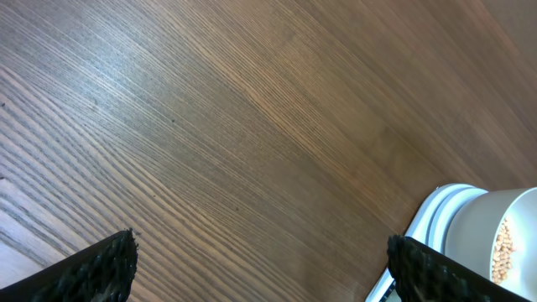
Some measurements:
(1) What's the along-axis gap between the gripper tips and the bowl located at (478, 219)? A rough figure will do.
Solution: 16 cm
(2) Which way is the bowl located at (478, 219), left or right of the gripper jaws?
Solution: right
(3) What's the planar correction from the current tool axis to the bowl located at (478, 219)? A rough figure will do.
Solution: 22 cm right, then 12 cm down
